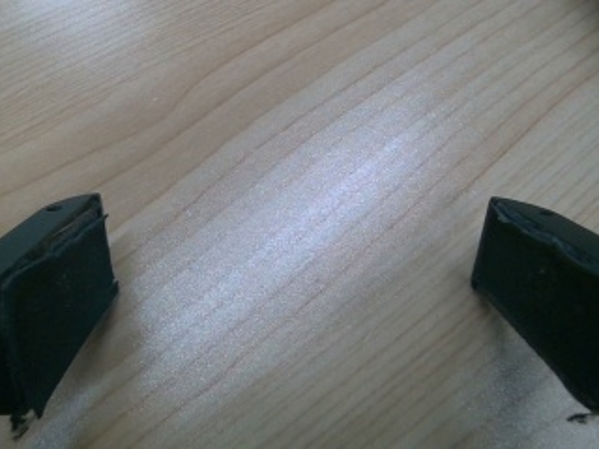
**Question:** What's the length of the vector from the surface at <23, 19> to the surface at <341, 23>? Measure in mm.
**Answer:** About 106 mm, straight-line.

**Question:** Out of the surface at <23, 19> and the surface at <336, 262>, which is closer in?
**Answer:** The surface at <336, 262>, it seems.

**Question:** Given the surface at <341, 23> and the surface at <75, 406>, return the one farther from the camera.
**Answer:** The surface at <341, 23> is further.

**Question:** depth from camera for the surface at <412, 130>
Measure in mm.
**Answer:** 123 mm from the camera.

**Question:** Is the surface at <32, 223> less than 30 mm from the camera? (Y/N)
**Answer:** N

**Question:** depth from camera for the surface at <182, 159>
Measure in mm.
**Answer:** The surface at <182, 159> sits about 112 mm away.

